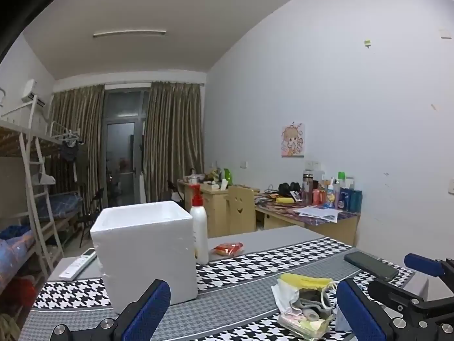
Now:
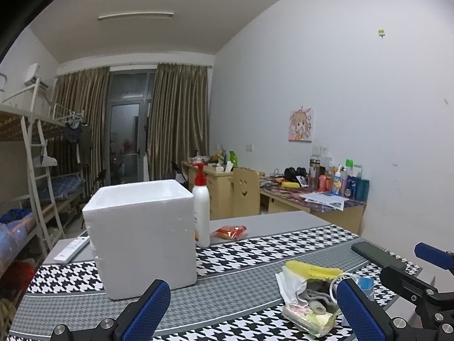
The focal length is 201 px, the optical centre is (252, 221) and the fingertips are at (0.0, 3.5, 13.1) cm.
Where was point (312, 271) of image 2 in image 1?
[304, 281]
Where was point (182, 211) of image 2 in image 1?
[182, 231]
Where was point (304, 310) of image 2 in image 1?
[298, 318]
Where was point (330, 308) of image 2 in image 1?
[323, 314]
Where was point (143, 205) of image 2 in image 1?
[146, 227]
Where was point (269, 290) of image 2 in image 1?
[266, 301]
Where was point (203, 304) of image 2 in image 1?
[204, 316]
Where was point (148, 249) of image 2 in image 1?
[149, 266]
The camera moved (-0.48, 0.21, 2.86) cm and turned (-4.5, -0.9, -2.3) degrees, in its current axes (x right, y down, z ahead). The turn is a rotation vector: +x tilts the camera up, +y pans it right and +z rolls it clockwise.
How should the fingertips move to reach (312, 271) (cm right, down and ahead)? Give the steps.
Same point in image 1: (304, 281)
Lens distortion: small
Corrected for the turn = (304, 281) rotated by (4.5, 0.9, 2.3) degrees = (304, 266)
Shift in x = 304 - 312 = -8 px, too small to triangulate
Estimated depth ≈ 27.5 cm
Right of the camera ≈ 8.7 cm
Down from the camera ≈ 7.1 cm
Offset = (right, down, depth) - fingertips = (8.7, 7.1, 27.5) - (0.0, 3.5, 13.1) = (8.7, 3.6, 14.4) cm
Between the fingers? no
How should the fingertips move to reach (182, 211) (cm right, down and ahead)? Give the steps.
Same point in image 1: (182, 231)
Lens distortion: small
Corrected for the turn = (182, 231) rotated by (4.5, 0.9, 2.3) degrees = (186, 212)
Shift in x = 186 - 182 = 4 px, too small to triangulate
Estimated depth ≈ 28.2 cm
Right of the camera ≈ -10.4 cm
Down from the camera ≈ -1.5 cm
Offset = (right, down, depth) - fingertips = (-10.4, -1.5, 28.2) - (0.0, 3.5, 13.1) = (-10.4, -5.0, 15.1) cm
Between the fingers? no
